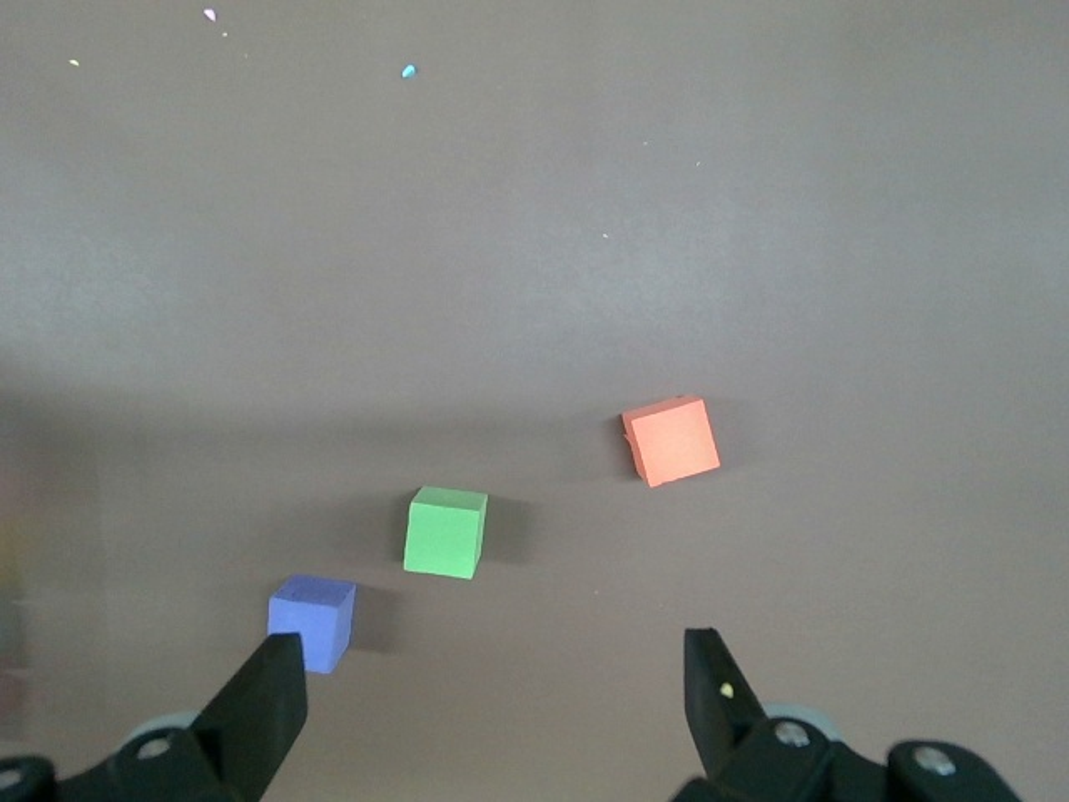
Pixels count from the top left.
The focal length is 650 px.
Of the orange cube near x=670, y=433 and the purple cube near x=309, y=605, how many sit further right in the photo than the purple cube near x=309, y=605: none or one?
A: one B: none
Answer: A: one
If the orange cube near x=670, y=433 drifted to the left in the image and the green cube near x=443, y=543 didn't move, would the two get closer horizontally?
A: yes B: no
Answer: A: yes
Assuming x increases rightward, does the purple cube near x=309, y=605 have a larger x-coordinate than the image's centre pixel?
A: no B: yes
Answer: A: no
